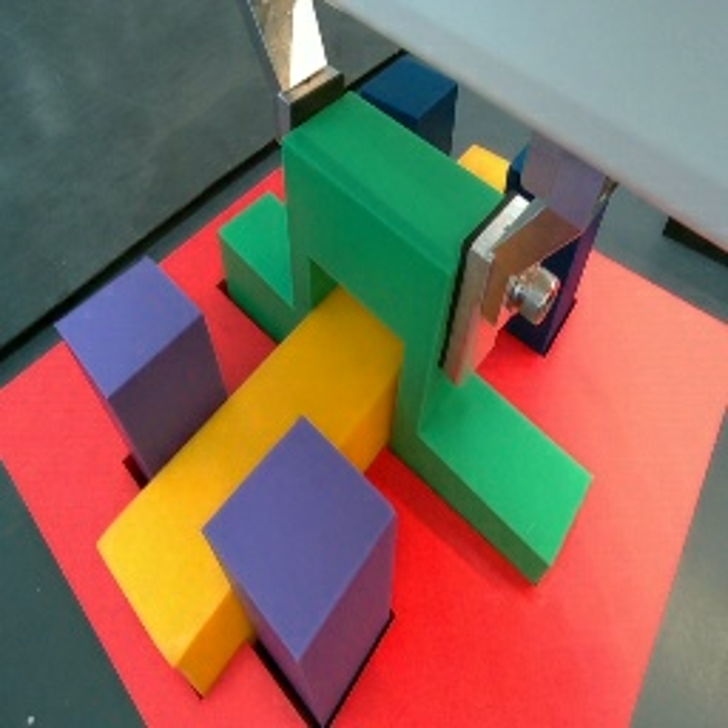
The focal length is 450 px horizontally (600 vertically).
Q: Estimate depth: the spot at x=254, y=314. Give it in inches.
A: 7.7in
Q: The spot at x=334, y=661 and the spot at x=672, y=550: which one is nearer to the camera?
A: the spot at x=334, y=661
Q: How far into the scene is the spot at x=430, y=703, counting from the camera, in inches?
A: 5.0in
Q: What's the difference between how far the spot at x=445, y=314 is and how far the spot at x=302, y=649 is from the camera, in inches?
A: 1.4in
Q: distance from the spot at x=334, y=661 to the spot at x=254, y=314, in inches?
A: 4.8in
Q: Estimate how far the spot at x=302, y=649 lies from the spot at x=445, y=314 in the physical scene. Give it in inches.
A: 2.8in
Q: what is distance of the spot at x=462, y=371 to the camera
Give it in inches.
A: 5.1in
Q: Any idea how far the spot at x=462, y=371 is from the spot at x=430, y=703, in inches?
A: 2.8in
